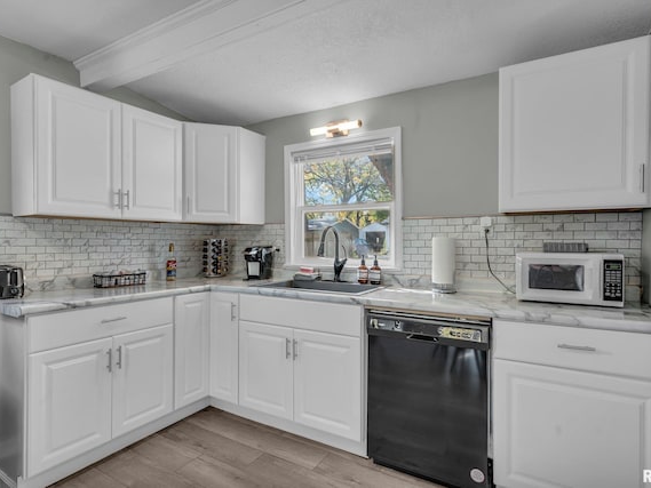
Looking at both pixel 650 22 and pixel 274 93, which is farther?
pixel 274 93

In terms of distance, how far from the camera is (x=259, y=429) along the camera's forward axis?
8.07 feet

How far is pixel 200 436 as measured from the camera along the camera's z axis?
237 centimetres

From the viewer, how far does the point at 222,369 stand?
263cm

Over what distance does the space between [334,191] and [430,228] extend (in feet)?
2.95

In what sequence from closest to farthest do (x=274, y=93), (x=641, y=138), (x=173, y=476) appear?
1. (x=641, y=138)
2. (x=173, y=476)
3. (x=274, y=93)

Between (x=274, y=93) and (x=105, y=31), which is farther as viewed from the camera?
(x=274, y=93)

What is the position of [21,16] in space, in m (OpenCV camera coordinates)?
(-1.70, -1.27, 2.08)

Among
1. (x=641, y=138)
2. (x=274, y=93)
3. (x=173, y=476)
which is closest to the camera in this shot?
(x=641, y=138)

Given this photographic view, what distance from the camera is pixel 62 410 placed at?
1916 millimetres

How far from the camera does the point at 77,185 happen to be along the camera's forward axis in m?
2.28

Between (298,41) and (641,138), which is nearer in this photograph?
(641,138)

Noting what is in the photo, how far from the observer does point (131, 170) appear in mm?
2573

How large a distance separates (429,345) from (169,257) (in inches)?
92.8

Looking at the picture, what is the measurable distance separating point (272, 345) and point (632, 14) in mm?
2624

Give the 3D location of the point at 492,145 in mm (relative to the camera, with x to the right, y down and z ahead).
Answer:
(1084, -637, 2352)

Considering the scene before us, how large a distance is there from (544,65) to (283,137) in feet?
6.77

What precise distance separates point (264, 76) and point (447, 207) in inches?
61.2

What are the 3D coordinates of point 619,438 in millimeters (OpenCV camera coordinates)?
(1209, 800, 1482)

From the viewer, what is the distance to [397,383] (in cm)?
196

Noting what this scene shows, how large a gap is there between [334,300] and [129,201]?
159 cm

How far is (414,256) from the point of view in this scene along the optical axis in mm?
2631

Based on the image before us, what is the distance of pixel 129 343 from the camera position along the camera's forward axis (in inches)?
87.7
